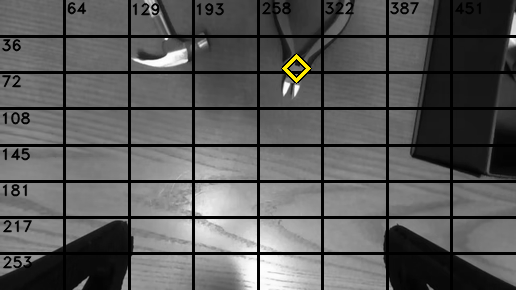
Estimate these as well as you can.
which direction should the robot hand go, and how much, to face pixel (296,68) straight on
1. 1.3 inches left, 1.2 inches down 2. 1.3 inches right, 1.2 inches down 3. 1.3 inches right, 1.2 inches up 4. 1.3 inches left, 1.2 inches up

3.

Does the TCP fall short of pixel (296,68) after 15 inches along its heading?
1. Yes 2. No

2.

